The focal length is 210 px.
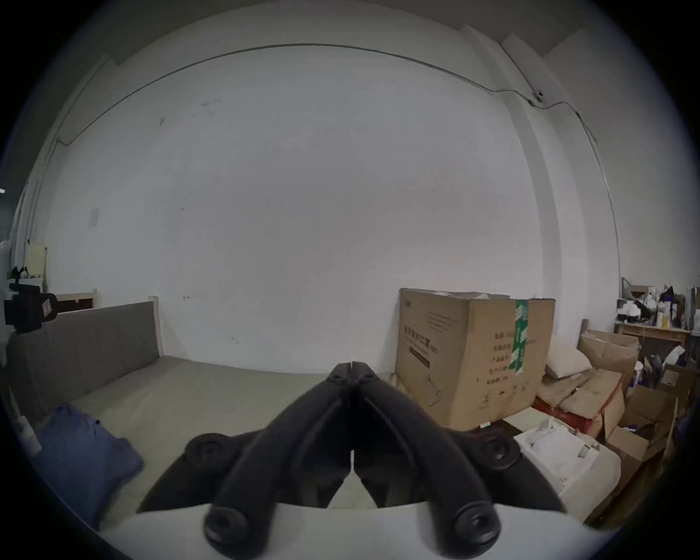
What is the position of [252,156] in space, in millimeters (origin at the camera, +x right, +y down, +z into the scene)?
(-586, -746, 1017)

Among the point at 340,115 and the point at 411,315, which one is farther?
the point at 340,115

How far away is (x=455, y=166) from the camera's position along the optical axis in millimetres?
1164

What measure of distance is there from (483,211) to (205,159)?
6.215ft

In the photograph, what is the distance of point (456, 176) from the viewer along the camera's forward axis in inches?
45.86

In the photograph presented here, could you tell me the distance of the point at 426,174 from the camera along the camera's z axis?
3.741 ft

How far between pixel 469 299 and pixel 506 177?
56.62 inches

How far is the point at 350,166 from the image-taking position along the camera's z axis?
42.83 inches

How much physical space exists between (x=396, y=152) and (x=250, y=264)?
1.091m

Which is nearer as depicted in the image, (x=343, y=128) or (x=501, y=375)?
(x=501, y=375)

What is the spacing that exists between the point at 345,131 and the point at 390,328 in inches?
48.27

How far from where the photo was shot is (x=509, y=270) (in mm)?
1220

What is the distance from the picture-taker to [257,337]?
3.396 feet

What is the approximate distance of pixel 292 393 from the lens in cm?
83.3

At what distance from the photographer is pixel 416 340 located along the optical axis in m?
0.891

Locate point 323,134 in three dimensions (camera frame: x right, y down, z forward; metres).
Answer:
(-0.159, -0.898, 1.066)

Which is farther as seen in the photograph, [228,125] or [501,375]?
[228,125]

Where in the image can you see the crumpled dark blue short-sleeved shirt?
(80, 451)
